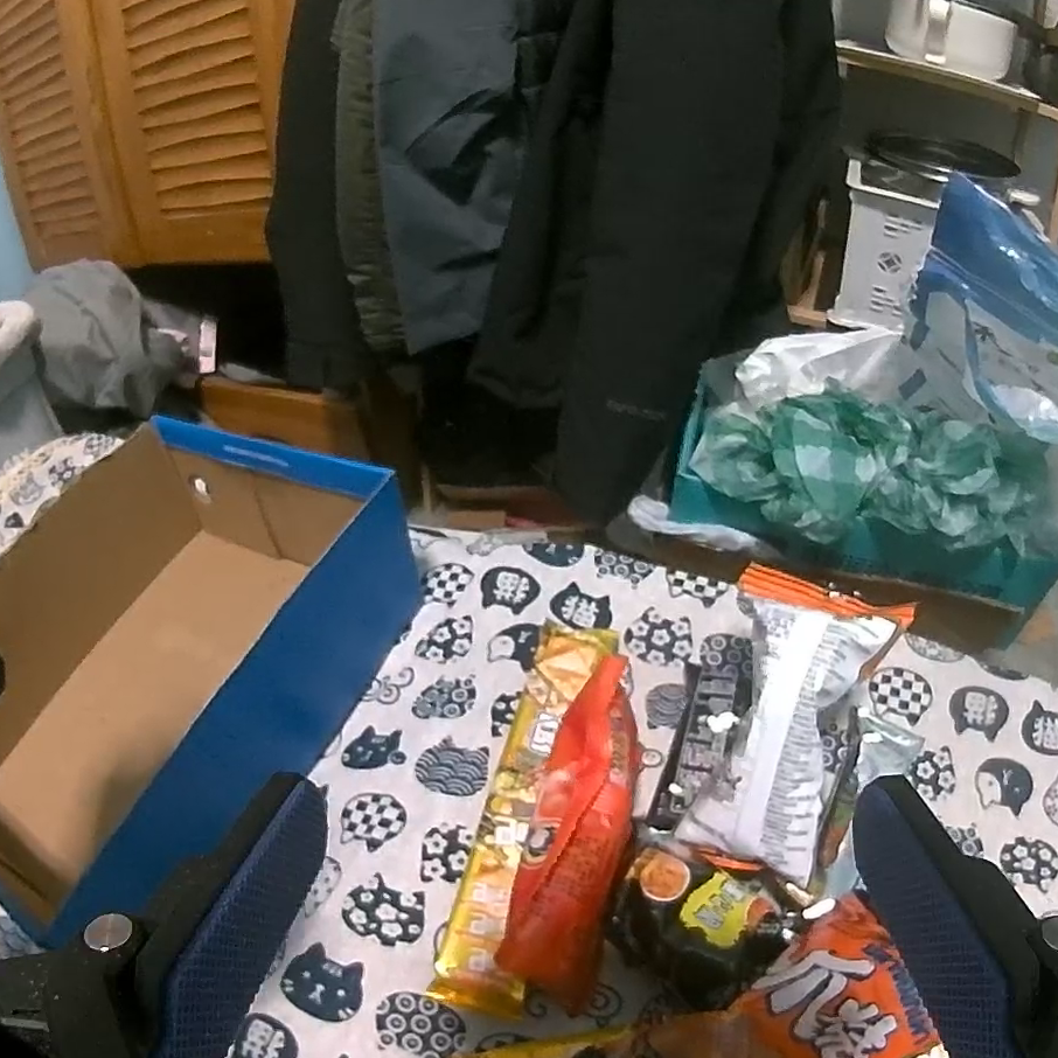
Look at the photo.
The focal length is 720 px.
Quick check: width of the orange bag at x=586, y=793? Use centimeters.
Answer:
4 cm
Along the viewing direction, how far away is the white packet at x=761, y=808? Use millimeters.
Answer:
299 mm
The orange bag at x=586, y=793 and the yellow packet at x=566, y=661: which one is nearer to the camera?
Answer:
the orange bag
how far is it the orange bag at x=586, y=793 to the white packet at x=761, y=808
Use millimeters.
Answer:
78 mm
